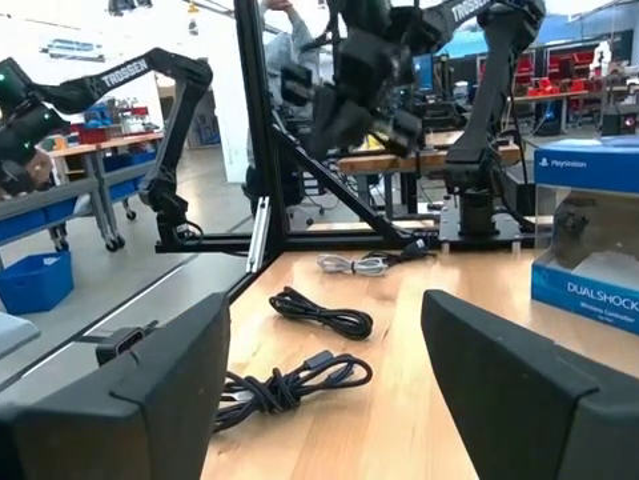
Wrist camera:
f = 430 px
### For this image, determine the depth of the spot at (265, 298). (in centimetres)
It's about 62.2 centimetres away.

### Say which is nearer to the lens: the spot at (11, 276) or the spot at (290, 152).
Looks like the spot at (290, 152).

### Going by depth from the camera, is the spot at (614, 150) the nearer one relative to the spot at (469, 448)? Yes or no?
No.

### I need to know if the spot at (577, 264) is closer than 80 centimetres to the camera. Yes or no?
Yes.

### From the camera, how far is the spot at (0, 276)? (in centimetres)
Roughly 285.9 centimetres from the viewpoint.

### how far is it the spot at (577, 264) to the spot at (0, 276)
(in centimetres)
Roughly 345.4 centimetres.

